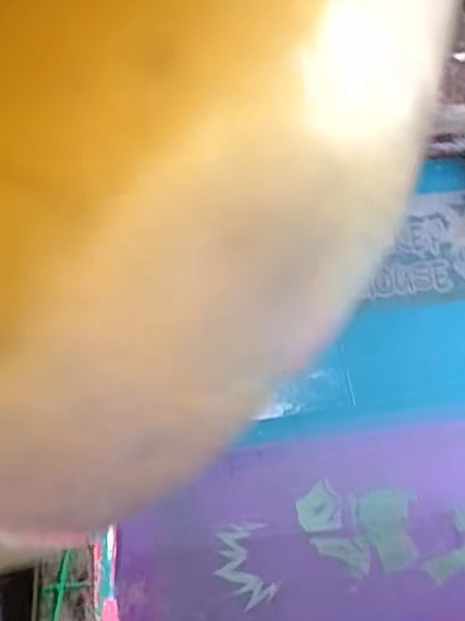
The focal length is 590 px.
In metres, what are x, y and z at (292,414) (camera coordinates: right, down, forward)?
(0.046, 0.073, 0.430)

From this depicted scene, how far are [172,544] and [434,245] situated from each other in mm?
294

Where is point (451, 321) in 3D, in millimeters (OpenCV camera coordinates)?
(173, 8, 444)

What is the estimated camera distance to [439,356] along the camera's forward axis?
0.437 m

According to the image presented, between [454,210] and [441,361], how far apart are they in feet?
0.437

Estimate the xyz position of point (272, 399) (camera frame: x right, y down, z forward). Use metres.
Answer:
(0.031, 0.063, 0.432)

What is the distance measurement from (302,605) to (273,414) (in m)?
0.121

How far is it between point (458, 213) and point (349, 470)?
0.755 feet

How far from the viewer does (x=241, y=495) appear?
414 mm

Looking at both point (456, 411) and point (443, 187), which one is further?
point (443, 187)

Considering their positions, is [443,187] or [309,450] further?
[443,187]

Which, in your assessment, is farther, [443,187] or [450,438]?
[443,187]

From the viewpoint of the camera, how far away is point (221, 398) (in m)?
0.430

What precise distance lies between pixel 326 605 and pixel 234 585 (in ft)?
0.198

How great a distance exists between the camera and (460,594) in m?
0.383

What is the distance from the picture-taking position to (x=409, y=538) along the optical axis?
1.299 feet

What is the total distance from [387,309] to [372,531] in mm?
158

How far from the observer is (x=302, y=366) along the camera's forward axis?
437mm

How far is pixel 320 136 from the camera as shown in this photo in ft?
0.446

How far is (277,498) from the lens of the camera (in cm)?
41.2

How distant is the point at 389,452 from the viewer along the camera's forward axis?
418mm
